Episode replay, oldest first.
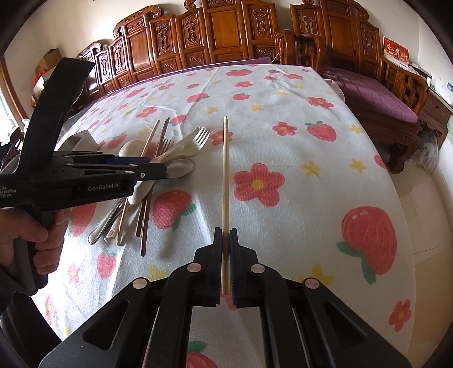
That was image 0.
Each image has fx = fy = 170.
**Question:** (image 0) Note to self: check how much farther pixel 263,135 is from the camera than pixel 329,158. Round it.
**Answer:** by 4 centimetres

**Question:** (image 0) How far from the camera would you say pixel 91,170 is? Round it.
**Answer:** Roughly 9 centimetres from the viewpoint.

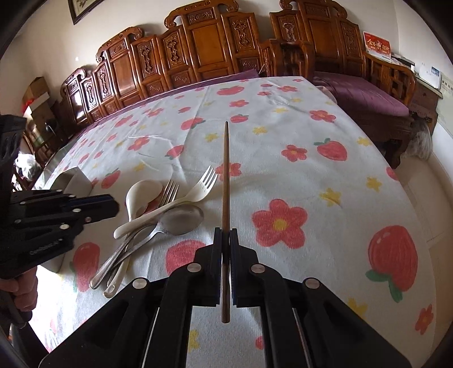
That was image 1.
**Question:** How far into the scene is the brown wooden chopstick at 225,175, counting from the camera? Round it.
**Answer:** It's roughly 17 centimetres from the lens.

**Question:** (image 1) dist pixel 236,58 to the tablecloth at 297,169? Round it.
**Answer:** roughly 109 centimetres

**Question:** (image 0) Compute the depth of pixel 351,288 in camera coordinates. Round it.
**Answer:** That's 10 centimetres.

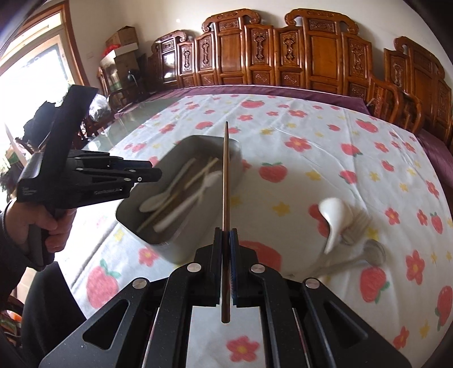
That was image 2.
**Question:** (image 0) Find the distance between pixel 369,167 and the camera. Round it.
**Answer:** About 17 centimetres from the camera.

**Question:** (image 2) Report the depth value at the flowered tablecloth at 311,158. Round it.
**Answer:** Around 30 centimetres.

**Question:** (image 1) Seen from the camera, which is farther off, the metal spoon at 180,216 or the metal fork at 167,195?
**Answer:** The metal fork is deeper.

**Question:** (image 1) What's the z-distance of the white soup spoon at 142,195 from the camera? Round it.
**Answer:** Roughly 20 centimetres from the viewpoint.

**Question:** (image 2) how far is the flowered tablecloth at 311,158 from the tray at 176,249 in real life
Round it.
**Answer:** 28 centimetres or so.

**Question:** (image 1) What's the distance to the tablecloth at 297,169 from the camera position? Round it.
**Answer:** Estimated at 20 centimetres.

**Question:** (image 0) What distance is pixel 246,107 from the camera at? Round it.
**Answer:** Roughly 28 centimetres.

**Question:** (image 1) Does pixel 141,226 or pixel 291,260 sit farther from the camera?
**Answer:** It's pixel 141,226.

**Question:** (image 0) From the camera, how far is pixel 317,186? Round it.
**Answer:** The camera is 17 centimetres from pixel 317,186.

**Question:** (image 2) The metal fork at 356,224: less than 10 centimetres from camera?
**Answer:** no

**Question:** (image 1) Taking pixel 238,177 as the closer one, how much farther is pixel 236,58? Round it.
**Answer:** I'd say 68 centimetres.

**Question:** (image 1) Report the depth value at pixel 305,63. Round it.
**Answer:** Approximately 48 centimetres.

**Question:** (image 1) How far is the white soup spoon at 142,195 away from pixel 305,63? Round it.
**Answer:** That's roughly 69 centimetres.

